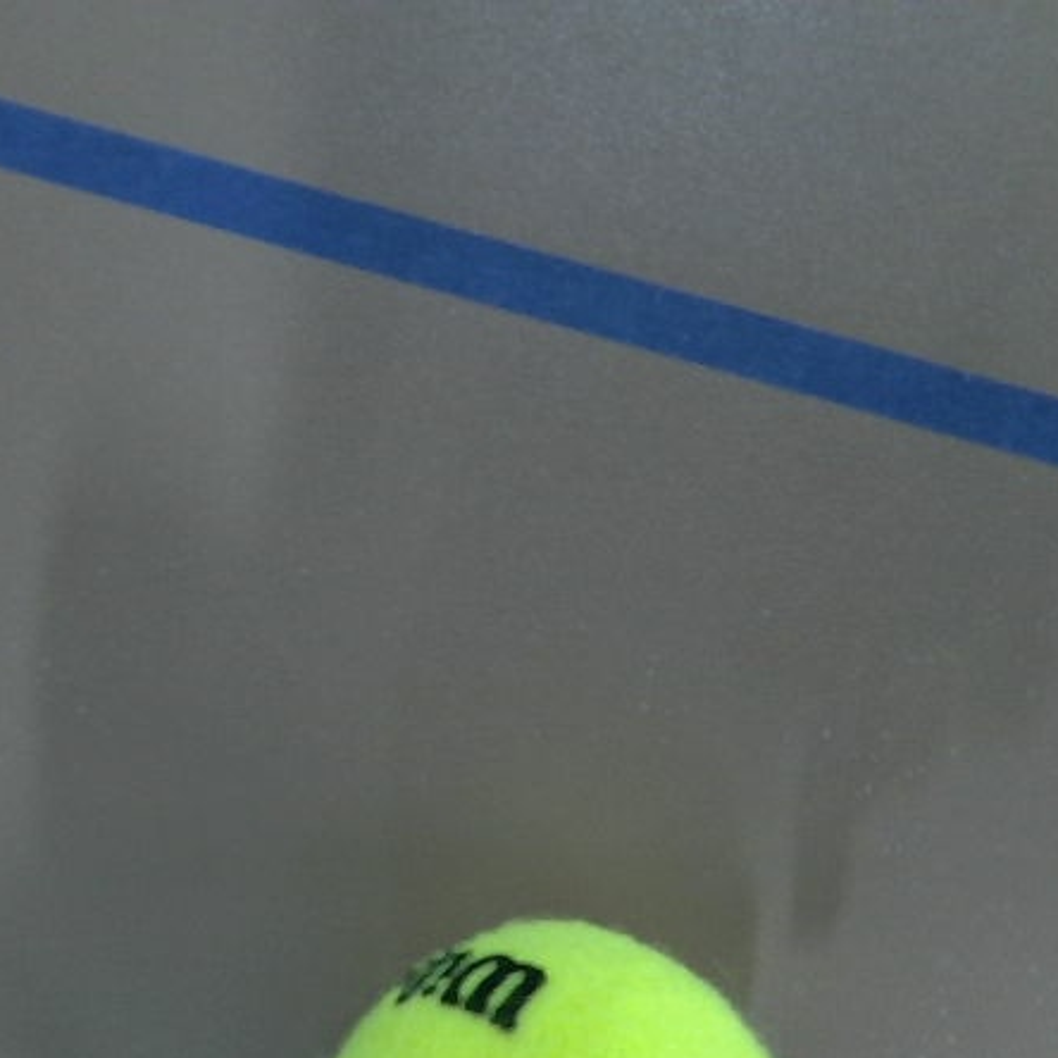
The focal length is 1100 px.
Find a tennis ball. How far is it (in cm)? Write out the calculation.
Position in the image: (539, 1030)
Edges: (353, 1031), (749, 1031)
Size in the image = 749 - 353 = 396 px
Physical size ≈ 5.3 cm
Depth = focal length · physical size / size in the image = 1100 · 5.3 / 396 = 14.7 cm
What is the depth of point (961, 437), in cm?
17.3
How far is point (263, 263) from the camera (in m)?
0.172
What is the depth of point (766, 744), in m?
0.179
